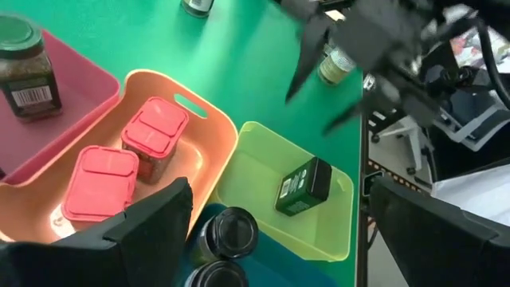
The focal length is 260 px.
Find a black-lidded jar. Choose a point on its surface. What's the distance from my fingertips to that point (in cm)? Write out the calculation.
Where the fingertips would meet: pixel (281, 191), depth ~ 11.0 cm
Black-lidded jar: pixel (227, 240), depth ~ 21.5 cm
Ahead = object depth - fingertip depth = 21.5 - 11.0 = 10.5 cm
Right of the fingertips ~ -3.5 cm
Down from the fingertips ~ 6.0 cm
Total distance = sqrt(ahead**2 + right**2 + down**2) = sqrt(10.5**2 + (-3.5)**2 + 6.0**2) = 12.6 cm
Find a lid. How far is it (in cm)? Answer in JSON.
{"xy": [21, 46], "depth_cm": 21.5}
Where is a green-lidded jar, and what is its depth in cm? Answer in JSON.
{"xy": [27, 76], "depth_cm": 23.5}
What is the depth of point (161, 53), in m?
0.42
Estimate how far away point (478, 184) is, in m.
1.86
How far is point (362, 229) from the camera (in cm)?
43.4
